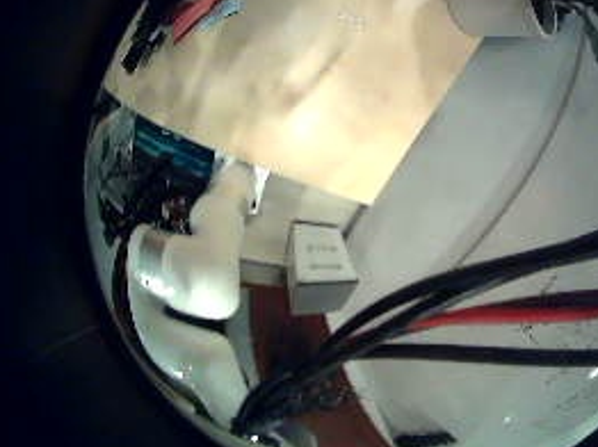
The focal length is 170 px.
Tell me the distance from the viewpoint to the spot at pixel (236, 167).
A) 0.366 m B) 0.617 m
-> A
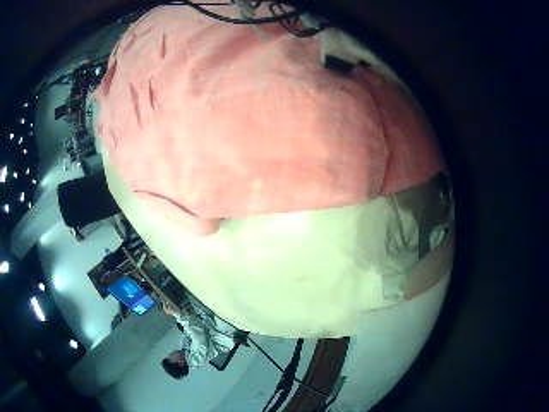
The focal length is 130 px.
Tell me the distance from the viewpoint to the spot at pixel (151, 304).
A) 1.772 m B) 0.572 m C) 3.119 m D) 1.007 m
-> A
